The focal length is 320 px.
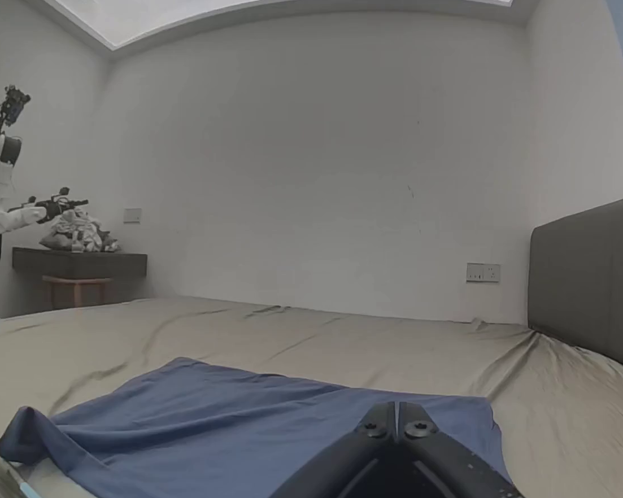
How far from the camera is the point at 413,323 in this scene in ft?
4.390

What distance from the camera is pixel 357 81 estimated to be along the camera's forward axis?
1650 mm

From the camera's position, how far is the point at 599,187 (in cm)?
78.4

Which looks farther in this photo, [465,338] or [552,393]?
[465,338]

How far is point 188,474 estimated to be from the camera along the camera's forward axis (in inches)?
12.49

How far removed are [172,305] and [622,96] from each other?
2029 mm

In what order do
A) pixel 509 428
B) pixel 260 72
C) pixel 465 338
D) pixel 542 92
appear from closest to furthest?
pixel 509 428 → pixel 465 338 → pixel 542 92 → pixel 260 72

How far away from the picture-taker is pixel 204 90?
1.932 metres

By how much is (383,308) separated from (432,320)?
0.827ft

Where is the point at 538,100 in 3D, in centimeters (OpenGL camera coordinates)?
(115.3, 84.1, -129.9)

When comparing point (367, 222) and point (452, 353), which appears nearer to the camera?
point (452, 353)

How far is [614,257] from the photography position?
2.011 feet

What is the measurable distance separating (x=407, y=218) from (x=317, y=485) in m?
1.556

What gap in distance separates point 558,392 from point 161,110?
8.404ft

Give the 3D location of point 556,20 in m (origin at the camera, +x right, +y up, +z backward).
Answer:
(1.095, 1.201, -0.996)

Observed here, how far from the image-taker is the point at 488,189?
142.1 cm

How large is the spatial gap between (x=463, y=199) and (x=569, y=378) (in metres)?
1.079

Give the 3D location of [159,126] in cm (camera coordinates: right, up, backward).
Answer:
(-108.9, 82.6, -201.6)

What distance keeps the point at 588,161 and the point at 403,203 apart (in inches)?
35.11

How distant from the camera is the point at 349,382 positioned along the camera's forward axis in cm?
65.7

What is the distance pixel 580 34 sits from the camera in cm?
80.2

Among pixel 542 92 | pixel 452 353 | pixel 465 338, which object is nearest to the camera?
pixel 452 353

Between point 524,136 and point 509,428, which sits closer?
point 509,428
